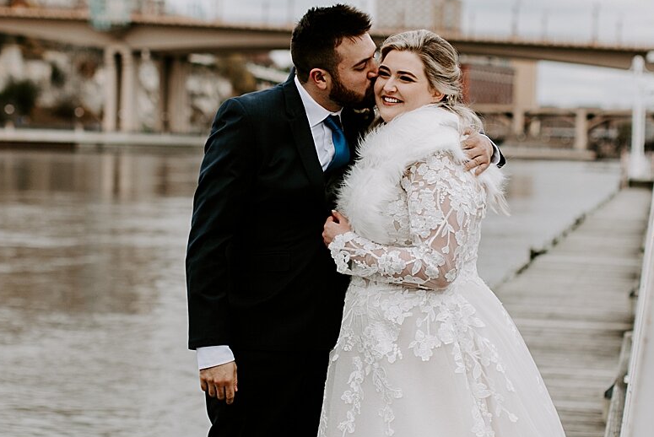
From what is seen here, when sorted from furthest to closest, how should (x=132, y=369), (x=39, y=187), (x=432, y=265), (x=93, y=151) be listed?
(x=93, y=151)
(x=39, y=187)
(x=132, y=369)
(x=432, y=265)

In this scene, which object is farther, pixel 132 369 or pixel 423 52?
pixel 132 369

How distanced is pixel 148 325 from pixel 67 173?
104ft

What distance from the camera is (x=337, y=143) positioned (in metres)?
3.53

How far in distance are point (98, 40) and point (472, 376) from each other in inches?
2996

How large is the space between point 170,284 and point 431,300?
40.9 feet

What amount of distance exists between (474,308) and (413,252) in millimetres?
287

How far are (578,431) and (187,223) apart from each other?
18868 mm

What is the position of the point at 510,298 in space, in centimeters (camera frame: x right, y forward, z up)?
(181, 1144, -79)

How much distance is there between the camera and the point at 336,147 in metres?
3.52

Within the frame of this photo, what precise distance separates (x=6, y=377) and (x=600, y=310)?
536 cm

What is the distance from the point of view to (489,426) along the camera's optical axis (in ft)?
10.6

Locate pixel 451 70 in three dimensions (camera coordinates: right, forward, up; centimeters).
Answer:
(37, 341, 44)

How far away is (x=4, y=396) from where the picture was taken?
30.1 ft

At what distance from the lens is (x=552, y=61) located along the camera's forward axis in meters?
66.7

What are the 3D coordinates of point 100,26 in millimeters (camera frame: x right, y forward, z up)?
(-14724, 74563, 12500)

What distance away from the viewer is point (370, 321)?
3331mm

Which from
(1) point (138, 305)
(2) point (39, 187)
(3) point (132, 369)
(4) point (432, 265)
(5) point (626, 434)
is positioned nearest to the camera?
(5) point (626, 434)

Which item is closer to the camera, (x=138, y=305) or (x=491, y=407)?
(x=491, y=407)

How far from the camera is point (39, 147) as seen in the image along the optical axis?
231 feet

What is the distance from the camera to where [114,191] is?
1331 inches

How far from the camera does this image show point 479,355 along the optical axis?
3289 mm
